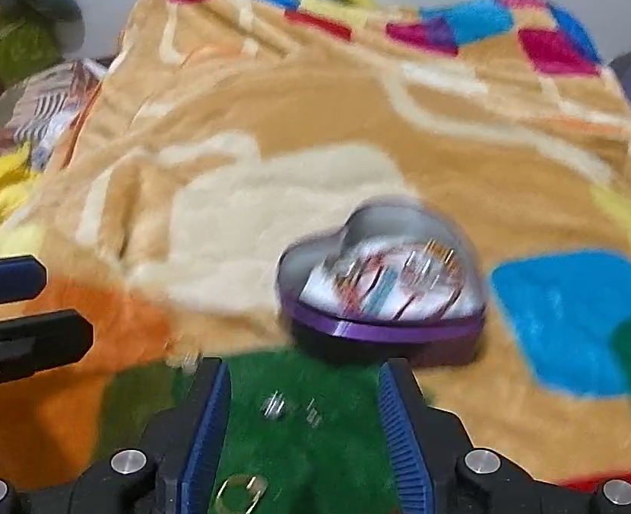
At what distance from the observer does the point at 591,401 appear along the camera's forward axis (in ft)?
0.605

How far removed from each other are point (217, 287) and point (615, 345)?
0.224 metres

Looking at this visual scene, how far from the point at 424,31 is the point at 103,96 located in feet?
1.696

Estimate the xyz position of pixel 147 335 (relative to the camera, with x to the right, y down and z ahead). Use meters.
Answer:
(-0.092, 0.043, 0.243)

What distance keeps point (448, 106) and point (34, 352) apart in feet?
1.177

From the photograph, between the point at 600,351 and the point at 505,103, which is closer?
the point at 600,351

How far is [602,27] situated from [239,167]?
4.702 feet

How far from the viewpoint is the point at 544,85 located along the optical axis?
1.828 feet

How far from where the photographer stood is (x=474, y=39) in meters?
0.642

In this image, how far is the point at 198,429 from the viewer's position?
3.45 inches

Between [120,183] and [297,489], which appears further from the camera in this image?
[120,183]

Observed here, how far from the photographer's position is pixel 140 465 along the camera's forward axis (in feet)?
0.242

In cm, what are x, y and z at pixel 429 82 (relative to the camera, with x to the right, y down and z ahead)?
(15.1, -22.7, 57.4)

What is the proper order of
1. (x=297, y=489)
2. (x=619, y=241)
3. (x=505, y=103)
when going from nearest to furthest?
(x=297, y=489)
(x=619, y=241)
(x=505, y=103)

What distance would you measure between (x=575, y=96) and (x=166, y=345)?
0.580 metres

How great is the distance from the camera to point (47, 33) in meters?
1.500

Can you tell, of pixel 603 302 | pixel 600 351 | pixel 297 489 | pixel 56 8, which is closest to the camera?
pixel 297 489

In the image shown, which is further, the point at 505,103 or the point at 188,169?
the point at 505,103

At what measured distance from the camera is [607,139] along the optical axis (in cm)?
41.2

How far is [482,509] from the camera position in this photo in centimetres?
6.9

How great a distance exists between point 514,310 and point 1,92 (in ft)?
5.618

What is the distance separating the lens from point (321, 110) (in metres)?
0.366

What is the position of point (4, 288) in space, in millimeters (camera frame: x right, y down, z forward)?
(-124, 12, 157)
